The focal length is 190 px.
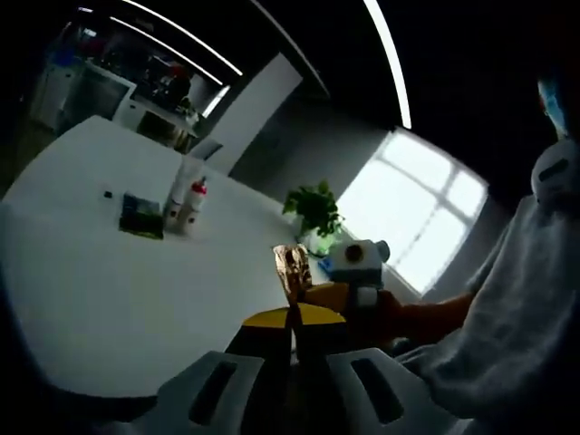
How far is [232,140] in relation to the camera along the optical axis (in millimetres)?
2768

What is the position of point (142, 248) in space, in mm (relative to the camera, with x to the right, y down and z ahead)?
(-309, 64, 301)

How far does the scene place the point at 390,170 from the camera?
244.6 cm

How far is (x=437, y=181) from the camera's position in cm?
203.1

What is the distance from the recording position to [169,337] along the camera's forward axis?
0.20 meters

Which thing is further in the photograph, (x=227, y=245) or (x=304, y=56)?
(x=304, y=56)

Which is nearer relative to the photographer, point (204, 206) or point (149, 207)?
point (149, 207)

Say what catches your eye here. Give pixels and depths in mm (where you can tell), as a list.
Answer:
- flat green-and-black box [142,216]: 364 mm
- potted plant [313,208]: 1213 mm
- thin gold foil packet [292,270]
- bright window [426,208]
- white table [109,290]

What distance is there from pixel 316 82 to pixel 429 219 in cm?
287.5

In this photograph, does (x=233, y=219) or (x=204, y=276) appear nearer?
(x=204, y=276)

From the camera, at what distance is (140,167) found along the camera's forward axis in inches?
20.66

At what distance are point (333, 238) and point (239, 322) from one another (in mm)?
1062

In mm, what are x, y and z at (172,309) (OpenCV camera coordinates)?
(-205, 156, 251)

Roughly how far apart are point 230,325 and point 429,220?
2527 mm

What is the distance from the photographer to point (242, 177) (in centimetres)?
369.0

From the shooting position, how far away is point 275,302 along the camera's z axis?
47.3cm

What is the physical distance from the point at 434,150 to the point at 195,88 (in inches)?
235.39

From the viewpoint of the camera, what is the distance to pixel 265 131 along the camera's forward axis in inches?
144.47
